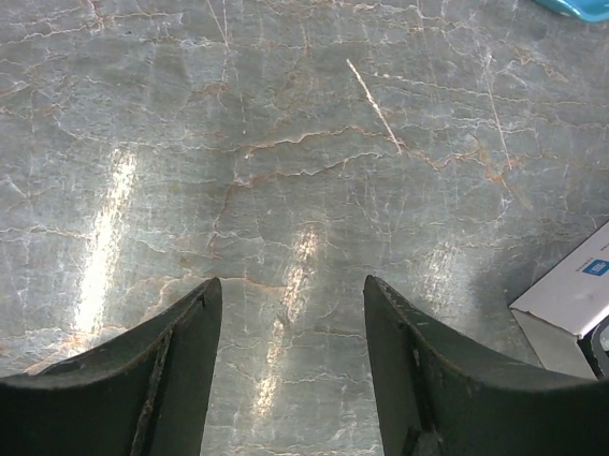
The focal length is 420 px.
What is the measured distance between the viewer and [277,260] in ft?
0.891

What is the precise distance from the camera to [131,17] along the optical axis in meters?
0.230

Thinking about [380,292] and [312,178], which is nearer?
[380,292]

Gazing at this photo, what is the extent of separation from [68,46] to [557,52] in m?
0.319

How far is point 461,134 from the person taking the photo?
11.50 inches

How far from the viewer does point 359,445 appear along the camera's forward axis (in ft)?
1.012

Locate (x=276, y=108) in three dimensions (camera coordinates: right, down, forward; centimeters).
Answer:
(-1.7, -7.3, 25.8)

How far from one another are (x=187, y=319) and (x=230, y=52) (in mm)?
191

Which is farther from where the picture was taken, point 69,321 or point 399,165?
point 399,165

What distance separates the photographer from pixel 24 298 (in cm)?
23.6

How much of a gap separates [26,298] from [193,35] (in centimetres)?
17.9

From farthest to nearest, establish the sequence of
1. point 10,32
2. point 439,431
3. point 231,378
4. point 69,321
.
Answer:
point 231,378 → point 69,321 → point 10,32 → point 439,431

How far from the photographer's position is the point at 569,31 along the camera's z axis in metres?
0.302

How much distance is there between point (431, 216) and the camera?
0.296m

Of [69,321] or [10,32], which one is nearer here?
[10,32]

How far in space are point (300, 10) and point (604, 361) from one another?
304 mm

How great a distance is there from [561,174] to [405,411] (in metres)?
0.294

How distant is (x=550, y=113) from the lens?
0.308m

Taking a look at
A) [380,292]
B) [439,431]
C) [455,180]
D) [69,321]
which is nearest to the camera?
[439,431]

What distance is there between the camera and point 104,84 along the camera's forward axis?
0.232m

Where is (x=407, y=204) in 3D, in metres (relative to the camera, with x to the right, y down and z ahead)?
(0.070, -0.016, 0.290)

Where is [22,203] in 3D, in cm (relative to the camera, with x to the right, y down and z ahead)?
(-15.7, -1.4, 22.9)

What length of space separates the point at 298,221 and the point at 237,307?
0.067 meters
